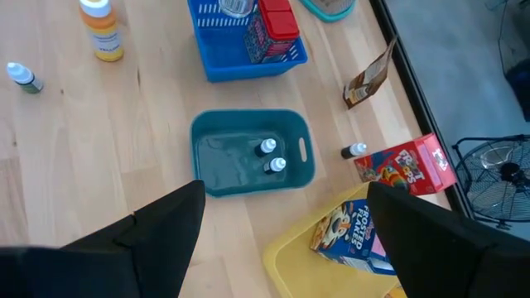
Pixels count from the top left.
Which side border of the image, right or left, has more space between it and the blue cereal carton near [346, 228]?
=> left
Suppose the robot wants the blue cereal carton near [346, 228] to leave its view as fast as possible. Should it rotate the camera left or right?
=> left
